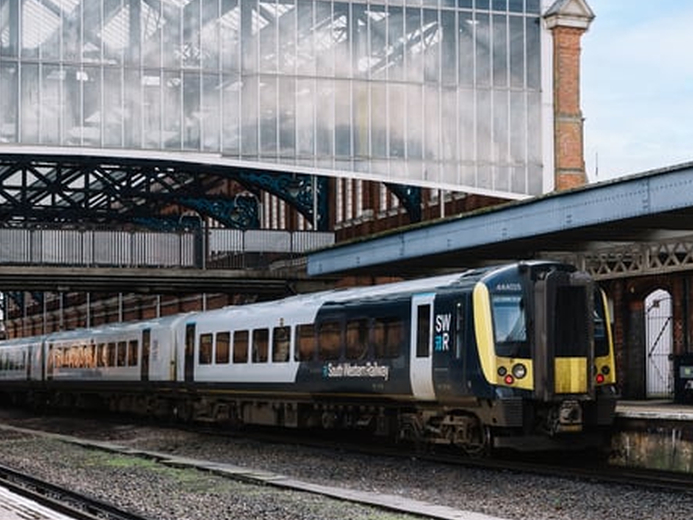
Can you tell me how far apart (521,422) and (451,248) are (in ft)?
38.4

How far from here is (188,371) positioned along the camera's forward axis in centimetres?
3093

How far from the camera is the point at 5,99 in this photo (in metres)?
40.5

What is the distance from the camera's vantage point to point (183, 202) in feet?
183

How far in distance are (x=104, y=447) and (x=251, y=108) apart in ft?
65.2

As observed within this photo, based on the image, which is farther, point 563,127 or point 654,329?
point 563,127

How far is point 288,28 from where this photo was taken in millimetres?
43134

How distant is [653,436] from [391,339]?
4.73 metres

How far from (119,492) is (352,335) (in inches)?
282

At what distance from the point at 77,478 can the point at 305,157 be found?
25199 mm

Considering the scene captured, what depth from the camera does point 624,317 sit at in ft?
123

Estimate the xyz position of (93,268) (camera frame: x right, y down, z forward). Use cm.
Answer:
(-814, 28, 3904)

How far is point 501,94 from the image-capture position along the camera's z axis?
44545 millimetres

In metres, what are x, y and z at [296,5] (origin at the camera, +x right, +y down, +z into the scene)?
(-1.77, -8.97, 43.19)

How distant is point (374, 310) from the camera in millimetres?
22069

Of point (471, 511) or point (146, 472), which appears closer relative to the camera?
point (471, 511)

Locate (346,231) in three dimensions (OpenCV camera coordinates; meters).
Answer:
(0.00, -1.25, 52.58)

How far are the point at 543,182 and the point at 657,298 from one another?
359 inches

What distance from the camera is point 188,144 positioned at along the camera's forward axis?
138 ft

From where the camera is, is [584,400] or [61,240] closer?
[584,400]

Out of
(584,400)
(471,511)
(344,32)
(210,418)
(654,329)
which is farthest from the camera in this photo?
(344,32)

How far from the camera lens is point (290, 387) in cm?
2501

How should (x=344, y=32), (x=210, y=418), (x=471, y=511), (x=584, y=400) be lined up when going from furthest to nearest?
1. (x=344, y=32)
2. (x=210, y=418)
3. (x=584, y=400)
4. (x=471, y=511)
